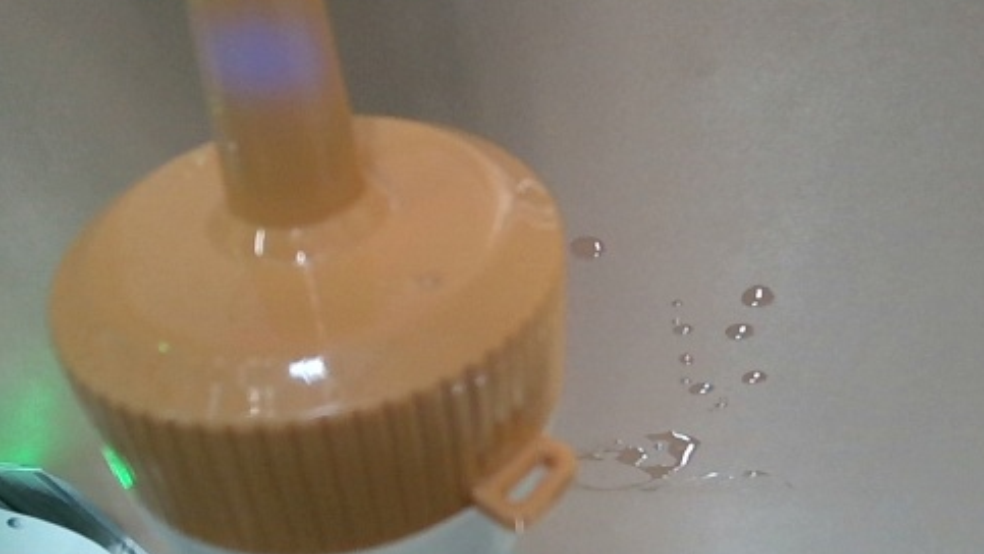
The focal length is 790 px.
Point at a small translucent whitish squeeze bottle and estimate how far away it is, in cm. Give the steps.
Position in the image: (304, 326)
Edges: (54, 337), (561, 317)
Size in pixels = sqrt((561 - 54)^2 + (337 - 317)^2) = 507 px
Real size: about 5.0 cm
Distance from the camera = focal length * real size / size in pixels = 790 * 5.0 / 507 = 7.8 cm
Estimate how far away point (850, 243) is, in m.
0.297
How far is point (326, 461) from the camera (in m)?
0.071
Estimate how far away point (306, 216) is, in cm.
8.3
